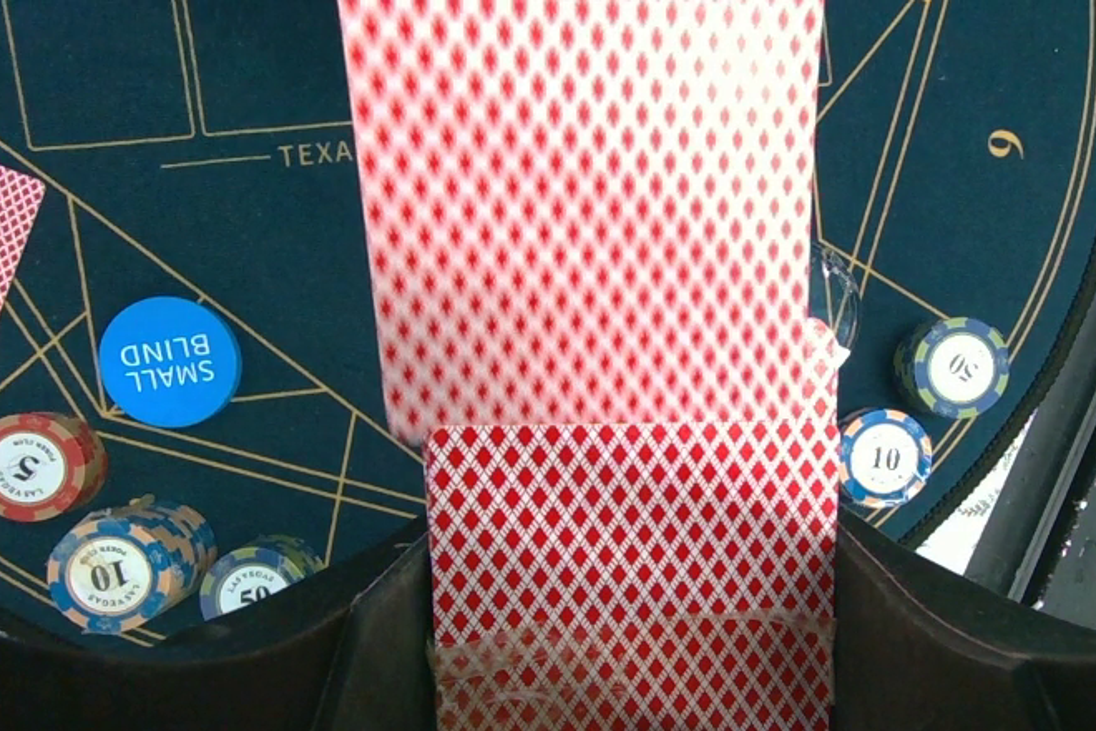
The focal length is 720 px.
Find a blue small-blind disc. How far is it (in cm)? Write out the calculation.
Pixel: (170, 358)
Edges: (100, 362), (239, 362)
Size in the image = 239 - 100 = 139 px
Real size: about 5.1 cm
Depth = focal length * real size / size in the image = 720 * 5.1 / 139 = 26.4 cm
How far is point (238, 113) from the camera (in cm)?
27.2
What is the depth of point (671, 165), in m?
0.100
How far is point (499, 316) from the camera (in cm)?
10.2
